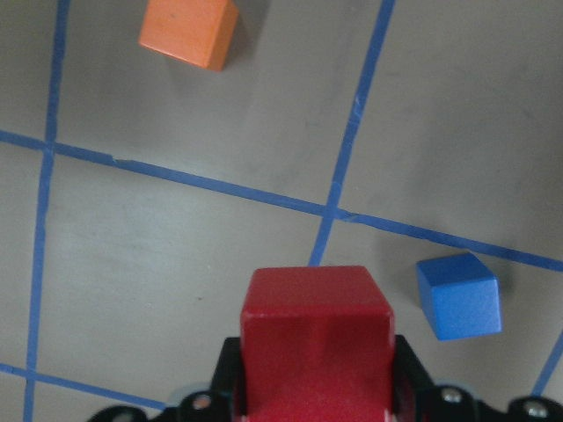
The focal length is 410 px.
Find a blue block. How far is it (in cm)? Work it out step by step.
Pixel: (458, 287)
Edges: (453, 255), (465, 336)
Apparent size = sqrt((465 - 453)^2 + (336 - 255)^2) = 82 px
True size: about 6.6 cm
Distance = focal length * true size / apparent size = 410 * 6.6 / 82 = 33.0 cm
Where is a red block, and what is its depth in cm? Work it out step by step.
Pixel: (318, 338)
Edges: (241, 344), (393, 344)
Apparent size = 393 - 241 = 152 px
True size: about 5.0 cm
Distance = focal length * true size / apparent size = 410 * 5.0 / 152 = 13.5 cm
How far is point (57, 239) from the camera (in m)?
0.37
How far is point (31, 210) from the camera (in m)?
0.36
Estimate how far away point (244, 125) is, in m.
0.33
